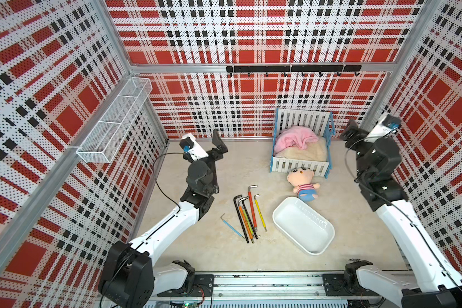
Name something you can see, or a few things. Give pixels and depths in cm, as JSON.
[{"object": "long black hex key", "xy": [234, 199], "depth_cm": 97.3}, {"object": "cream fluffy blanket", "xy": [316, 150], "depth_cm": 106.3}, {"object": "blue white toy crib", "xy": [300, 143], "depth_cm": 101.3}]
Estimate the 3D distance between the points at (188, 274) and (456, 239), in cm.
88.5
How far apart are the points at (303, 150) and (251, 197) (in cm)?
35.2
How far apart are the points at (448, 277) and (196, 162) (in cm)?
60.1
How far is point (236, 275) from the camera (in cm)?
78.1
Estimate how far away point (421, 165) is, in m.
0.809
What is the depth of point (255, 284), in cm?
76.3
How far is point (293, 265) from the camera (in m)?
0.793
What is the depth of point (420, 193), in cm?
81.5
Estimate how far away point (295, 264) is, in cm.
79.4
